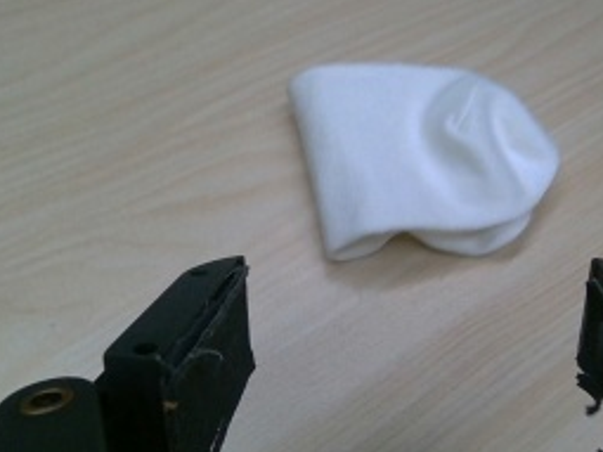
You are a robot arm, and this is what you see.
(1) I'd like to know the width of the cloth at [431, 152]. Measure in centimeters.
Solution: 9.1 centimeters.
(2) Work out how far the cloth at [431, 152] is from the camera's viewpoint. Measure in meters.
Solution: 0.181 meters.
